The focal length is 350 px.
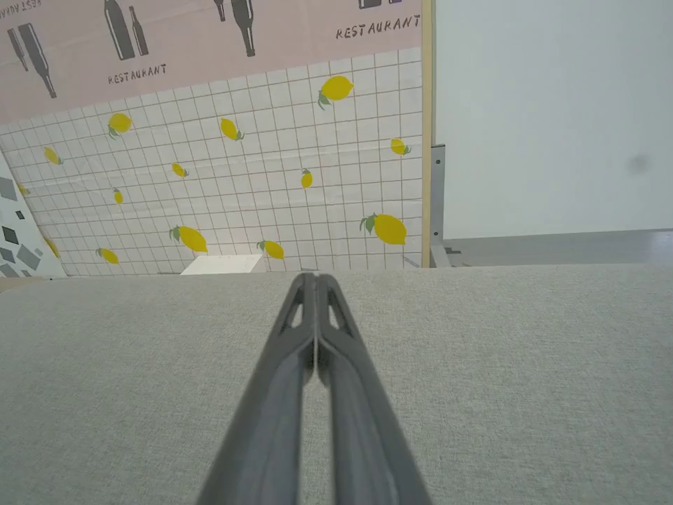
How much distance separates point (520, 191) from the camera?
1016 mm

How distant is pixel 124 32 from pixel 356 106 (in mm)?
598

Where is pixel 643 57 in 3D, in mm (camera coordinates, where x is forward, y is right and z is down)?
(839, 721, -457)

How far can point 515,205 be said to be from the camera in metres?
1.034

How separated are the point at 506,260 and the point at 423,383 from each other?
0.972 metres

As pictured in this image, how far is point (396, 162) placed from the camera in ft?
2.786

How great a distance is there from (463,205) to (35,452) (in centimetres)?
105.5

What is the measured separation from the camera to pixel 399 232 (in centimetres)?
93.0

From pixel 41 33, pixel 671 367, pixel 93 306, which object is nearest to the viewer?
pixel 671 367

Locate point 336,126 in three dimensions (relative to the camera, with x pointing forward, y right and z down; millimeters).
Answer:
(832, 1, -302)

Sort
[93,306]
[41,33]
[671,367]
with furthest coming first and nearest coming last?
[41,33] > [93,306] > [671,367]

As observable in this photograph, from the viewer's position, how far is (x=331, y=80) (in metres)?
0.788

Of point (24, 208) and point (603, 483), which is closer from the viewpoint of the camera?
point (603, 483)

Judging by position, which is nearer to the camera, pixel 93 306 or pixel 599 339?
pixel 599 339

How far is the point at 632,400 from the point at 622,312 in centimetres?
11.3

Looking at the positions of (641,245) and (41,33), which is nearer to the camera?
(41,33)

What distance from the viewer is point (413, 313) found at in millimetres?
346

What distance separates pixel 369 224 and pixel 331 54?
41.3cm

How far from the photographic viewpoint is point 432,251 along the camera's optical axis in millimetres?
1039

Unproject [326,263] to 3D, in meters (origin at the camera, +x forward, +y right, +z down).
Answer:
(1.007, -0.029, 0.032)

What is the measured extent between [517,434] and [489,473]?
0.034 meters

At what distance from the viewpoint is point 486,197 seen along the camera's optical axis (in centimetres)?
103.4

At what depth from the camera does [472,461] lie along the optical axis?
21.1cm
